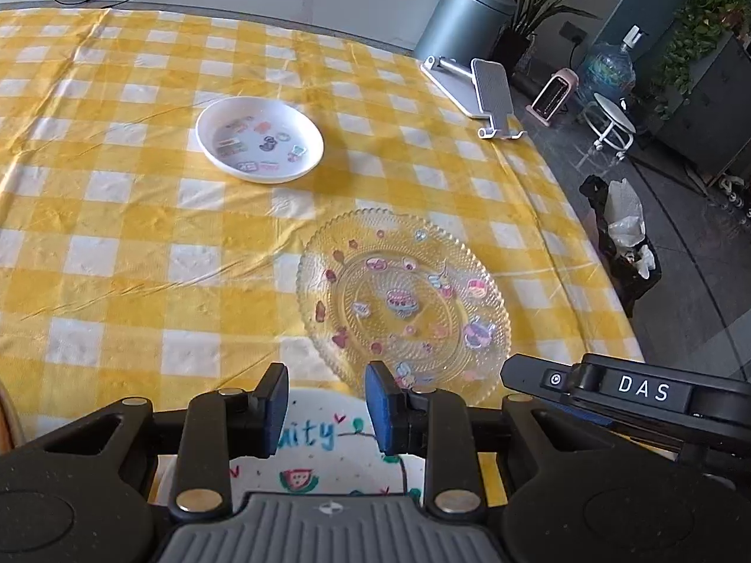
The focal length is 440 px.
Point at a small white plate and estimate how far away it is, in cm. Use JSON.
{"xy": [257, 138], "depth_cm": 32.9}
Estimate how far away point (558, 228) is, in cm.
40.7
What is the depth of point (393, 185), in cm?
35.3
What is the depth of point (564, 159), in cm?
150.2
